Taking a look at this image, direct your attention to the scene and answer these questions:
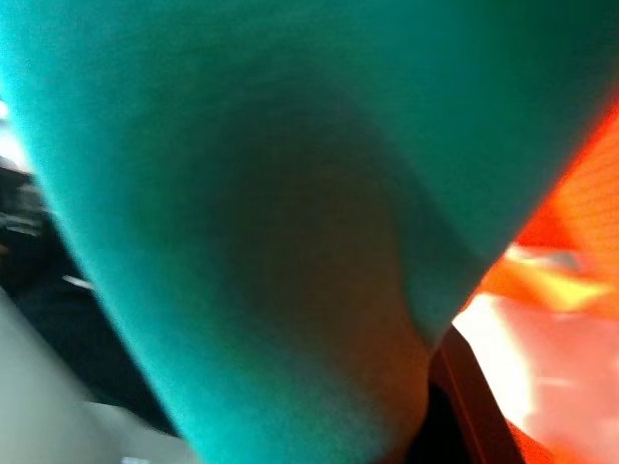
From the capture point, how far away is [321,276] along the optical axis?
0.219 feet

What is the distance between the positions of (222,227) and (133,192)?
1.5 centimetres

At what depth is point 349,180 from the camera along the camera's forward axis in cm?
6.6

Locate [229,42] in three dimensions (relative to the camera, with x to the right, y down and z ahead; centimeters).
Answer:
(-1.2, -2.8, 5.9)

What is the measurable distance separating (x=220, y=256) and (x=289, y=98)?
0.028 meters

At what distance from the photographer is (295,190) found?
0.065 m

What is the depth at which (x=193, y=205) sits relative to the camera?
63mm

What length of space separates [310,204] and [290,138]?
1.1cm

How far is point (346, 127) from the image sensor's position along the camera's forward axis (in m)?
0.065

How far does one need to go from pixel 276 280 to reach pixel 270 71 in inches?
1.32

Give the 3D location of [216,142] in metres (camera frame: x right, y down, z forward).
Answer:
(-0.014, -0.014, 0.062)

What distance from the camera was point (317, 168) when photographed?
0.065 metres

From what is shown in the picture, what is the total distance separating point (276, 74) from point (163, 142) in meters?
0.020

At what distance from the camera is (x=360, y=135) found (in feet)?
0.214

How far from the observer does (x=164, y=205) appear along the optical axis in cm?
6.3

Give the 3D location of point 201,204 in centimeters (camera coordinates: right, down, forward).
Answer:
(-1.7, -0.4, 6.3)

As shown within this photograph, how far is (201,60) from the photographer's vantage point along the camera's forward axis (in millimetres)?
59
